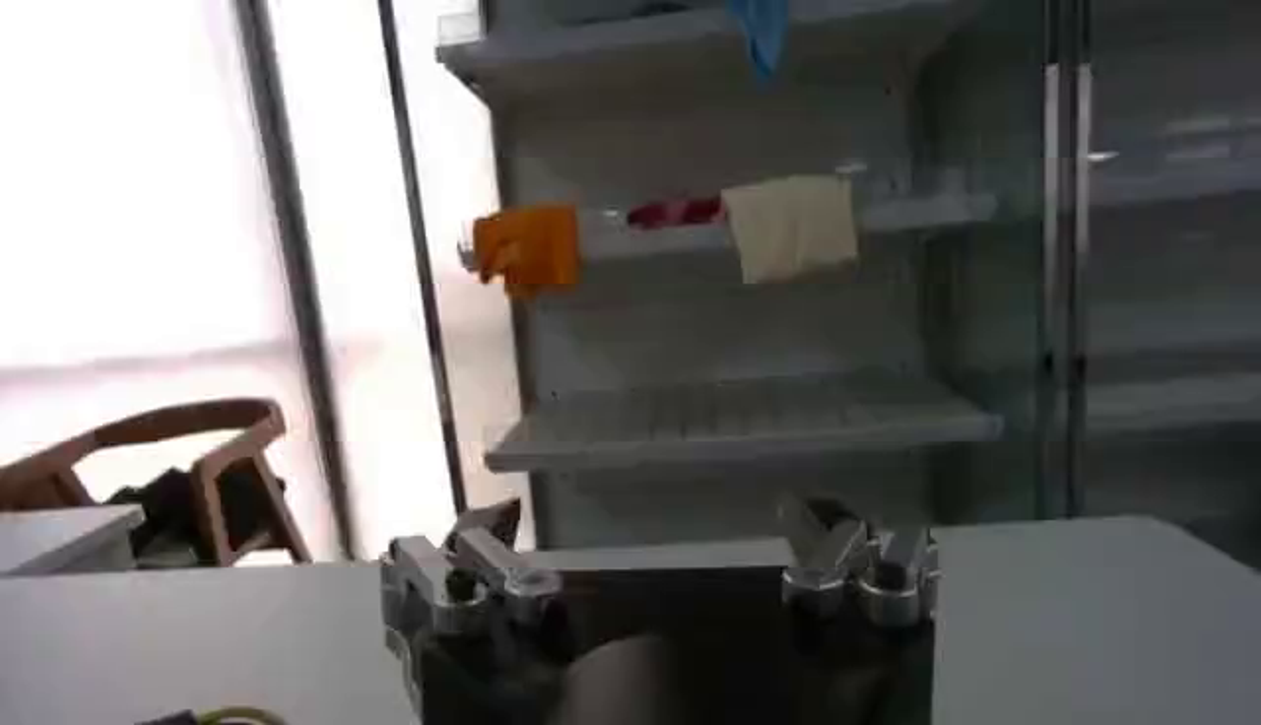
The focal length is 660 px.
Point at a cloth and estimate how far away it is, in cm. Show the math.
Pixel: (791, 215)
Edge pixels: (735, 238), (851, 215)
Size in the image = √((851 − 735)² + (238 − 215)²) = 118 px
True size ≈ 19.1 cm
Depth = focal length × true size ÷ size in the image = 660 × 19.1 ÷ 118 = 106.8 cm
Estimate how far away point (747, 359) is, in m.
1.495
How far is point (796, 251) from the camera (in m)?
1.073
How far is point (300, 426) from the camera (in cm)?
194.4
